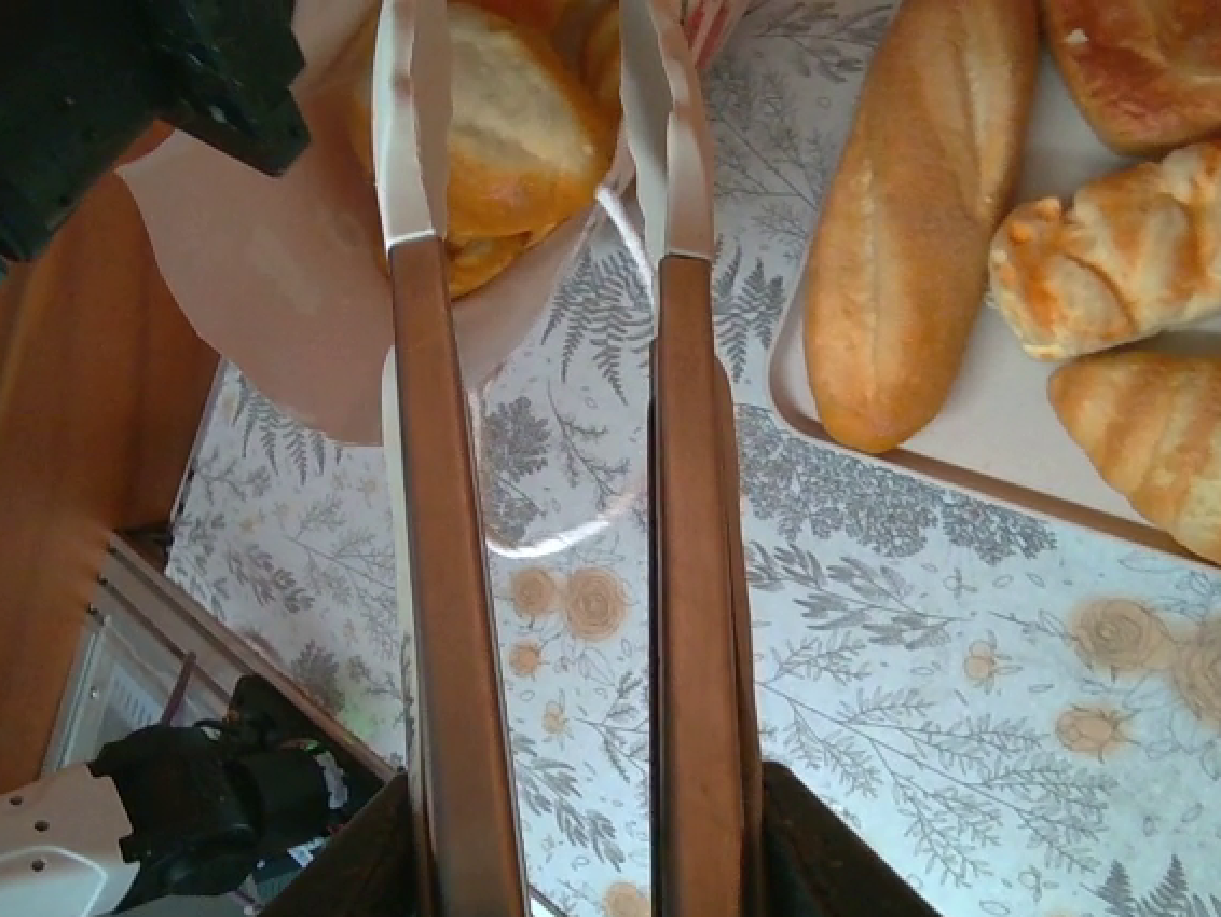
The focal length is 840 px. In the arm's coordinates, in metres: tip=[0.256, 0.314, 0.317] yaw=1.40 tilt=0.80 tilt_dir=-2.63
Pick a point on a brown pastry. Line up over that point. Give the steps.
Brown pastry: at (1159, 74)
Spot straight below the gripper: (588, 807)
Gap right in the picture ≈ 0.078 m
Gap up in the picture ≈ 0.214 m
Picture right, in the arm's axes = (cos(yaw), sin(yaw)) = (cos(1.40), sin(1.40)) = (0.170, 0.985)
Picture up, in the arm's axes = (-sin(yaw), cos(yaw)) = (-0.985, 0.170)
Move = gap right × picture right + gap up × picture up = 0.078 × (0.170, 0.985) + 0.214 × (-0.985, 0.170) = (-0.198, 0.113) m
New position = tip + move = (0.256, 0.314) + (-0.198, 0.113) = (0.058, 0.427) m
Length of the move = √((-0.198)² + 0.113²) = 0.228 m
Lined up to begin with (within 0.02 m)? 0.228 ≥ 0.02, so no
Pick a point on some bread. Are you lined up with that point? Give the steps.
Bread: at (920, 193)
Spot straight below the gripper: (588, 807)
Gap right in the picture ≈ -0.001 m
Gap up in the picture ≈ 0.184 m
Picture right, in the arm's axes = (cos(yaw), sin(yaw)) = (cos(1.40), sin(1.40)) = (0.170, 0.985)
Picture up, in the arm's axes = (-sin(yaw), cos(yaw)) = (-0.985, 0.170)
Move = gap right × picture right + gap up × picture up = -0.001 × (0.170, 0.985) + 0.184 × (-0.985, 0.170) = (-0.181, 0.030) m
New position = tip + move = (0.256, 0.314) + (-0.181, 0.030) = (0.075, 0.344) m
Length of the move = √((-0.181)² + 0.030²) = 0.183 m
Lined up (within 0.02 m)? 0.183 ≥ 0.02, so no
